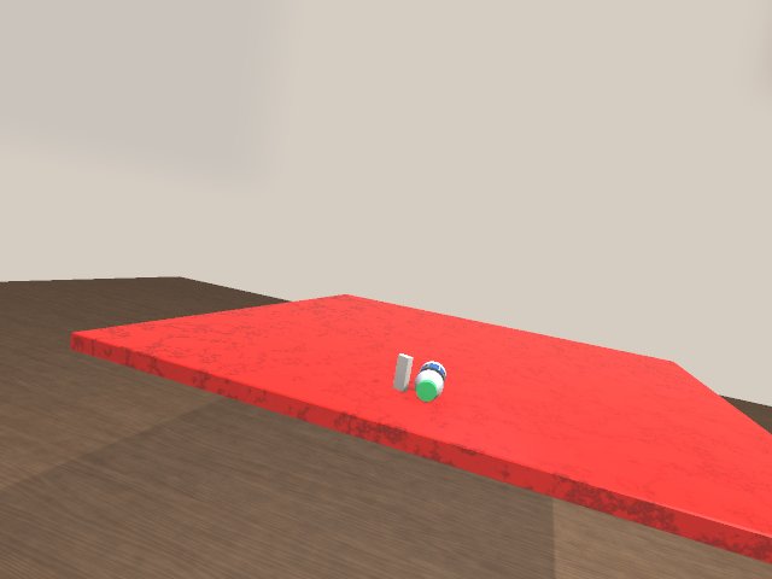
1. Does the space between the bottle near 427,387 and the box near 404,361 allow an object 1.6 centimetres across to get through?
No
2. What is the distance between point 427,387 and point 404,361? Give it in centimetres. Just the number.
6.8
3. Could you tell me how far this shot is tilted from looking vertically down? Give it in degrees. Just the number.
84
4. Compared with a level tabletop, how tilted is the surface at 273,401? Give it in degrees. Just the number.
90
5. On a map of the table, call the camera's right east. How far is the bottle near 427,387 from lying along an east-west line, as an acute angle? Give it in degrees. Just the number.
79
